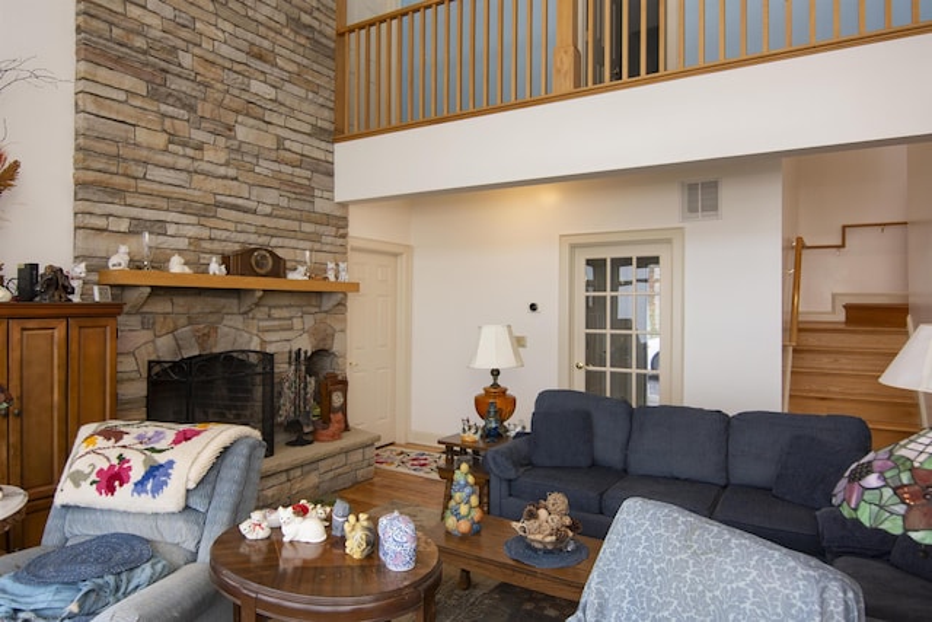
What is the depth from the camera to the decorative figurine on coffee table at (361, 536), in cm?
201.0
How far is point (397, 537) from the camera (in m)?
1.924
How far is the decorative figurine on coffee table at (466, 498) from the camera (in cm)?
267.0
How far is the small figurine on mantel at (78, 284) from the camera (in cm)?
326.4
